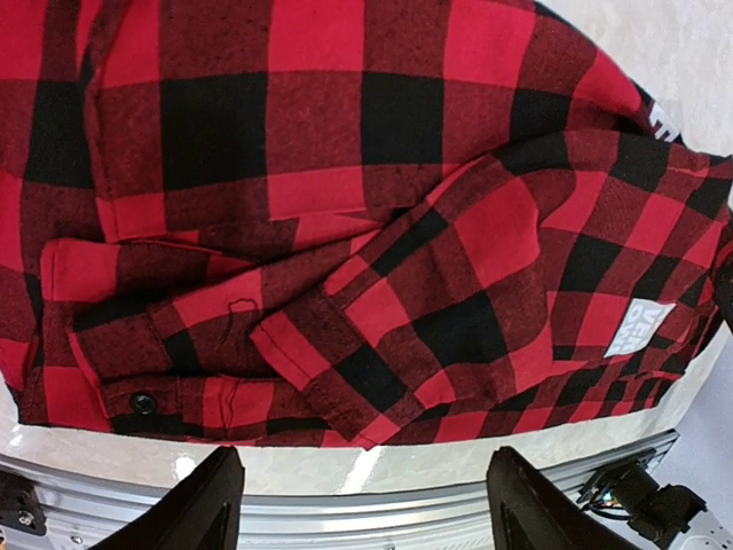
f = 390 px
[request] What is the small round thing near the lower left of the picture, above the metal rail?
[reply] It is a dark button on the cloth.
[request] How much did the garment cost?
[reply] Can't tell from the photo.
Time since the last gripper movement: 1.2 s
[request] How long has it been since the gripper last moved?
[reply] It has been 1.2 s since the gripper last moved.
[request] Is the surface at x=478, y=457 more in the foreground than the surface at x=380, y=141? Return a boolean.
[reply] false
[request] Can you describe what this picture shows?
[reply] A red and black checked garment lies crumpled on a pale, shiny surface, with metal rails and dark gripper fingers along the bottom edge.
